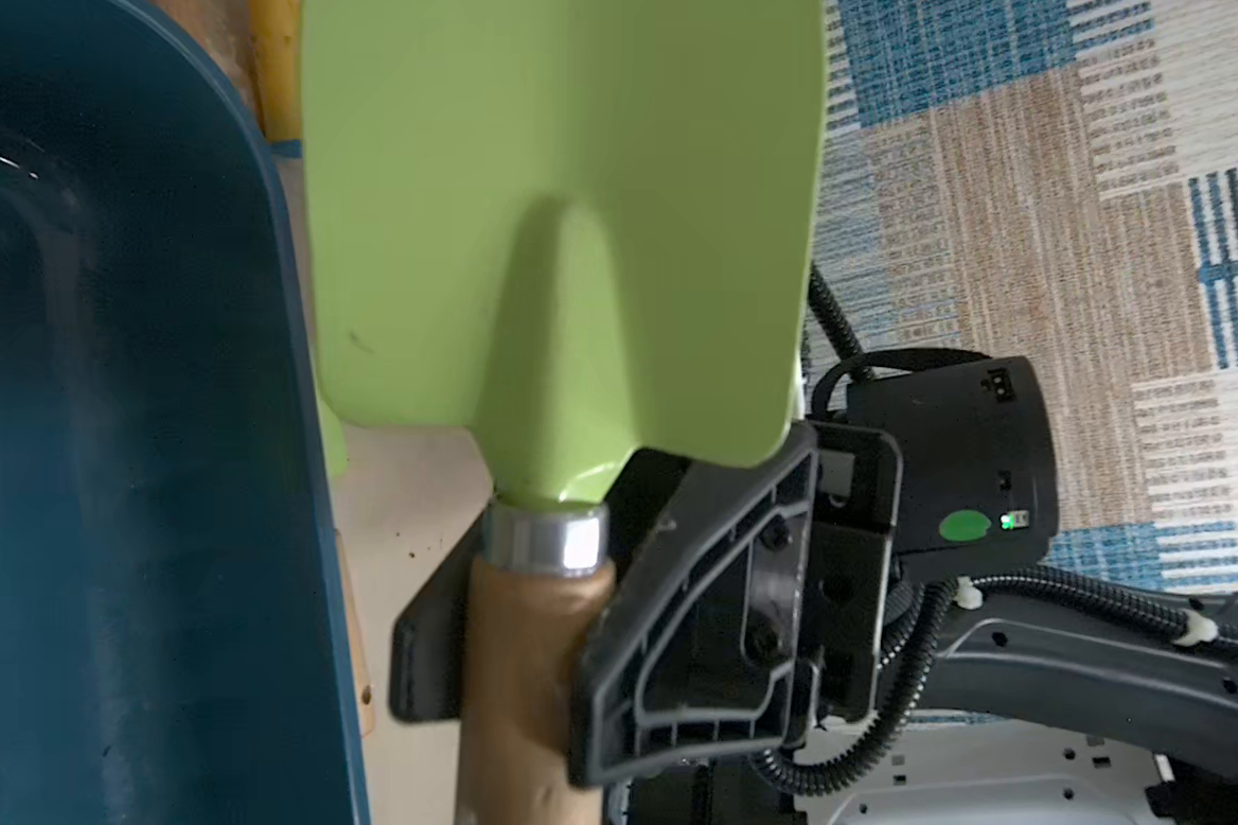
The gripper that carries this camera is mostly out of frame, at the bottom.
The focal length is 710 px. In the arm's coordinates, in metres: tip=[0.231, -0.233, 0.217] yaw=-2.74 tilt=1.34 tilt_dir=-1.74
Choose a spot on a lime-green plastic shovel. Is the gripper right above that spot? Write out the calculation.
Lime-green plastic shovel: pixel (565, 27)
Where the gripper would land: (456, 802)
Error right in the image ~ -0.048 m (as if seen from straight overhead; perspective puts the point's pixel right of the landing spot)
Error up in the image ~ 0.083 m
Image right, in the arm's axes = (cos(yaw), sin(yaw)) = (cos(-2.74), sin(-2.74)) = (-0.920, -0.391)
Image up, in the arm's axes = (-sin(yaw), cos(yaw)) = (0.391, -0.920)
Move = error right * image right + error up * image up = -0.048 * (-0.920, -0.391) + 0.083 * (0.391, -0.920) = (0.077, -0.058) m
New position = tip + move = (0.231, -0.233) + (0.077, -0.058) = (0.308, -0.291) m
Distance to move = sqrt(0.077**2 + (-0.058)**2) = 0.096 m
Lined up (within 0.02 m)? 0.096 >= 0.02, so no
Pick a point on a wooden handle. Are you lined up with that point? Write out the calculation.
Wooden handle: pixel (530, 614)
Where the gripper would land: (456, 802)
Error right in the image ~ -0.006 m (as if seen from straight overhead; perspective puts the point's pixel right of the landing spot)
Error up in the image ~ 0.024 m
Image right, in the arm's axes = (cos(yaw), sin(yaw)) = (cos(-2.74), sin(-2.74)) = (-0.920, -0.391)
Image up, in the arm's axes = (-sin(yaw), cos(yaw)) = (0.391, -0.920)
Move = error right * image right + error up * image up = -0.006 * (-0.920, -0.391) + 0.024 * (0.391, -0.920) = (0.015, -0.020) m
New position = tip + move = (0.231, -0.233) + (0.015, -0.020) = (0.246, -0.253) m
Distance to move = sqrt(0.015**2 + (-0.020)**2) = 0.025 m
Lined up (within 0.02 m)? 0.025 >= 0.02, so no
